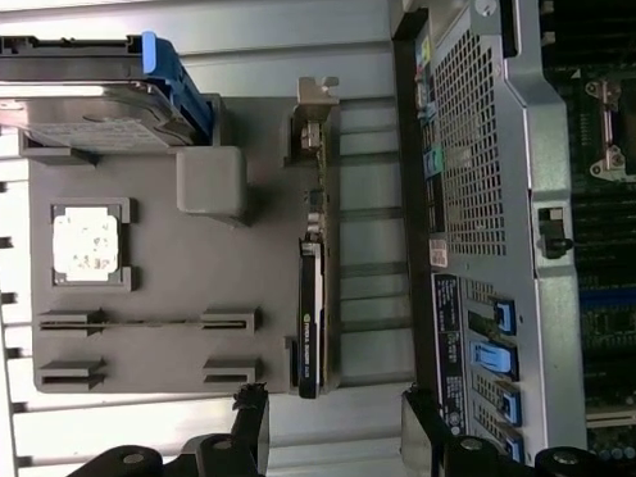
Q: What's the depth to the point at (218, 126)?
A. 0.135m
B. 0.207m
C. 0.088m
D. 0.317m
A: D.
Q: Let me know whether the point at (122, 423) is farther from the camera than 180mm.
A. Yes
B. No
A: A.
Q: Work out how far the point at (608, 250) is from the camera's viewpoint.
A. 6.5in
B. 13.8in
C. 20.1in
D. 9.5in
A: B.
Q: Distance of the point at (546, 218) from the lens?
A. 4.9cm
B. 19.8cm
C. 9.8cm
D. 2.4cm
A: B.
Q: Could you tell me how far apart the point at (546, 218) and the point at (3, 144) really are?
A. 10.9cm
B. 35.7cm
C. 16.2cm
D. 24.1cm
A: B.
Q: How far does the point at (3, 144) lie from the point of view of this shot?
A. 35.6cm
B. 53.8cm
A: A.
